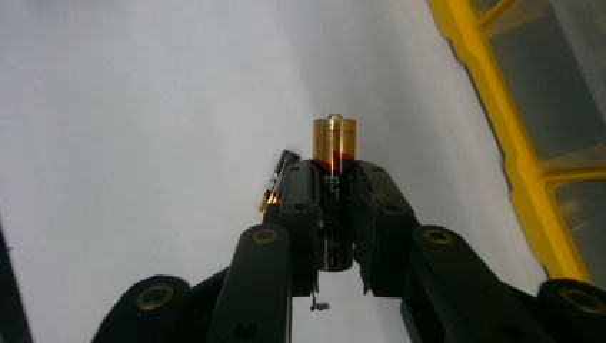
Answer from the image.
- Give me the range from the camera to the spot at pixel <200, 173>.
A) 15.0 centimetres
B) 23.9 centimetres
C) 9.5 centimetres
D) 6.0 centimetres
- B) 23.9 centimetres
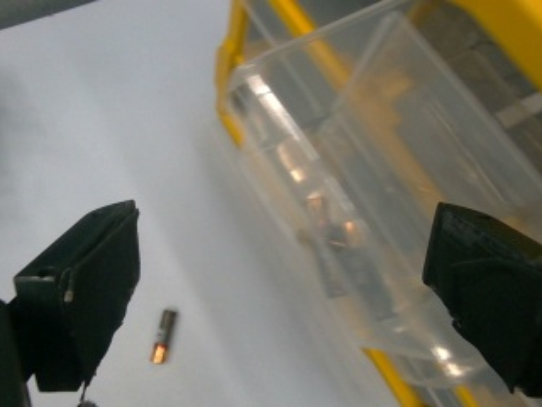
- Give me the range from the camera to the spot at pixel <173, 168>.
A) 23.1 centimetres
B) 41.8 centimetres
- B) 41.8 centimetres
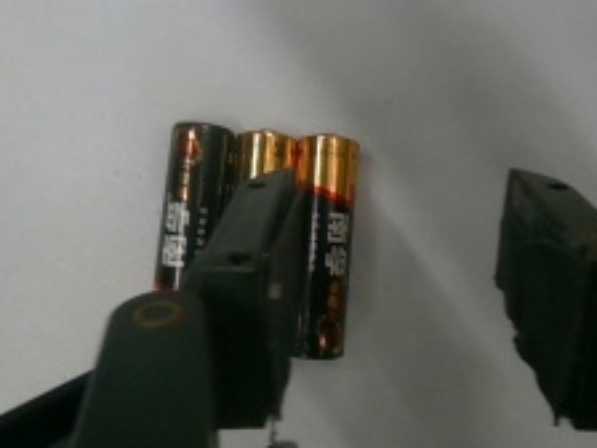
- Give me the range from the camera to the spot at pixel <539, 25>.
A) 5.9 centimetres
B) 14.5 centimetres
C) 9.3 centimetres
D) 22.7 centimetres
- B) 14.5 centimetres
